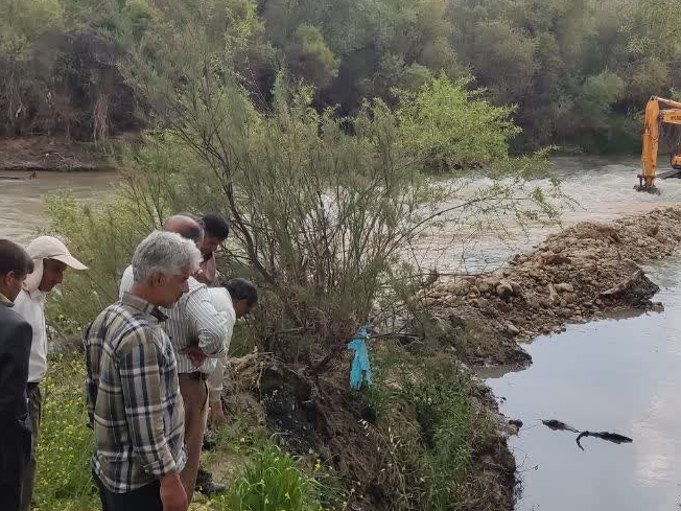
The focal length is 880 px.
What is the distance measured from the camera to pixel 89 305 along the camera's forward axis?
808cm

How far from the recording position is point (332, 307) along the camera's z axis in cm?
759

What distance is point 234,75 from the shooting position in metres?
7.96

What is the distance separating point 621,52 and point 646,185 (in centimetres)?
1887

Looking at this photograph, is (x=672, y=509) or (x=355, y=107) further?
(x=355, y=107)

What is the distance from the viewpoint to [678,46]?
336 inches

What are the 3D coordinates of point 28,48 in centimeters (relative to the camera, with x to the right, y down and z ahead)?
(-1135, -755, 3274)

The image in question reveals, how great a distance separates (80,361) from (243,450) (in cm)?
206

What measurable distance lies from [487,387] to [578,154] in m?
34.9

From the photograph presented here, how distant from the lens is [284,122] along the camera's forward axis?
8.10 metres

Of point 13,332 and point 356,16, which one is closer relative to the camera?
point 13,332

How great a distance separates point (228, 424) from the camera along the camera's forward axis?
5.86 m

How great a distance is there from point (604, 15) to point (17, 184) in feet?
103

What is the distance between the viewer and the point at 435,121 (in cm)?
996

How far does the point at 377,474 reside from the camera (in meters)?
6.84

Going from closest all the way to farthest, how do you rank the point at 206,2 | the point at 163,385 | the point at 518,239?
the point at 163,385 → the point at 206,2 → the point at 518,239

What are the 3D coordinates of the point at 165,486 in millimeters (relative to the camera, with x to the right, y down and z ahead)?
(-620, 820, 3170)

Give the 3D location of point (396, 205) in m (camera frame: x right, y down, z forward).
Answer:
(0.51, -0.46, 8.00)

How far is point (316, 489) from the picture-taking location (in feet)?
19.0

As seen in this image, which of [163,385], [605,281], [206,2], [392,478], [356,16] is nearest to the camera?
[163,385]

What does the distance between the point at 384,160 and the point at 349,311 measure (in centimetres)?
142

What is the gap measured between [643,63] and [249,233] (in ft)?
136

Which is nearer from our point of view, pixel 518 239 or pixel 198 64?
pixel 198 64
